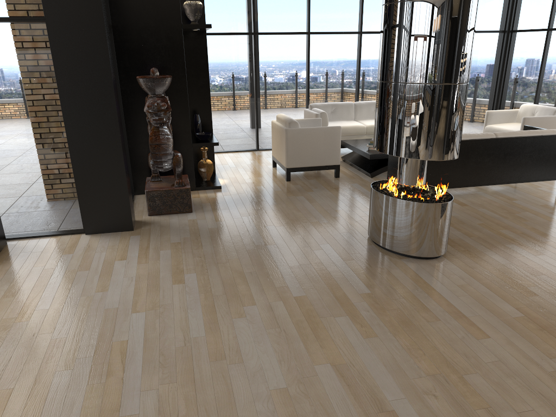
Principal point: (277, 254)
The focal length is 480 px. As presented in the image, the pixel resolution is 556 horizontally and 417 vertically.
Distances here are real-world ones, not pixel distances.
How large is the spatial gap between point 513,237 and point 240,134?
5608mm

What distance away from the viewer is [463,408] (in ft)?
8.23

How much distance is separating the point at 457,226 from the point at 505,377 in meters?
2.63

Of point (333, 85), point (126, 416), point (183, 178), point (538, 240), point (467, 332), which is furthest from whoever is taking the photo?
point (333, 85)

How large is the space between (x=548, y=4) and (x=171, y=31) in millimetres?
7065

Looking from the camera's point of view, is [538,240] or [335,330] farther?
[538,240]

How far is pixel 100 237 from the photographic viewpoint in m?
4.93

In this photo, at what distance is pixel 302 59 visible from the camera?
874cm

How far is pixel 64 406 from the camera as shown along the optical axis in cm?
257

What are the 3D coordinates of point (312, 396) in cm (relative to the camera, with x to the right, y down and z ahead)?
(19, 77, 262)

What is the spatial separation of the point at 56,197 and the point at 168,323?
241cm

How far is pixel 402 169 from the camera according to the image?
169 inches

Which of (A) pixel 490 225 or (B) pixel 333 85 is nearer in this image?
(A) pixel 490 225

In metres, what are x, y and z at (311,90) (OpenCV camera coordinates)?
(0.63, -3.06, 8.98)

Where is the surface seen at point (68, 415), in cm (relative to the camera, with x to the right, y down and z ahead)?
(-110, 84, 251)

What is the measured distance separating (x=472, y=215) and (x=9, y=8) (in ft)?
16.5

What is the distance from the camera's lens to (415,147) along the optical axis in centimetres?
395

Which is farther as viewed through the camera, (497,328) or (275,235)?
(275,235)

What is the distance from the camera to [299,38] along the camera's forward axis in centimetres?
859

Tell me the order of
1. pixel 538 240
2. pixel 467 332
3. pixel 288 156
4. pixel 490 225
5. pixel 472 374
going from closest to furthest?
1. pixel 472 374
2. pixel 467 332
3. pixel 538 240
4. pixel 490 225
5. pixel 288 156

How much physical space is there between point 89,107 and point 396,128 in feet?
9.36

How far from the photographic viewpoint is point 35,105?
4.54m

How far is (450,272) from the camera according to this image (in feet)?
13.2
